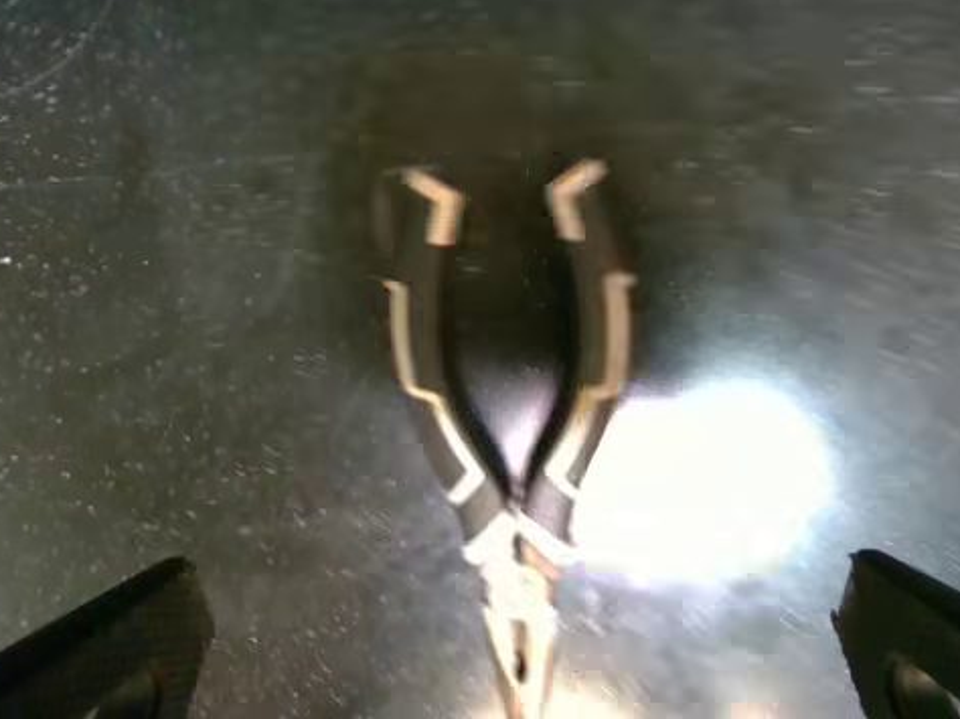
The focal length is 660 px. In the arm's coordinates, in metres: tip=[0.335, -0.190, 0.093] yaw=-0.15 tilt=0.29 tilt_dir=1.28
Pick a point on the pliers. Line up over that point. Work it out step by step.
Pliers: at (517, 547)
Where the gripper would land: (514, 435)
Error right in the image: about 0.001 m
Error up in the image: about -0.024 m
Image right, in the arm's axes = (cos(yaw), sin(yaw)) = (cos(-0.15), sin(-0.15)) = (0.989, -0.149)
Image up, in the arm's axes = (-sin(yaw), cos(yaw)) = (0.149, 0.989)
Move = error right * image right + error up * image up = 0.001 * (0.989, -0.149) + (-0.024) * (0.149, 0.989) = (-0.003, -0.024) m
New position = tip + move = (0.335, -0.190) + (-0.003, -0.024) = (0.332, -0.214) m
Distance to move = sqrt((-0.003)^2 + (-0.024)^2) = 0.024 m
Already lined up (within 0.02 m)? 0.024 >= 0.02, so no
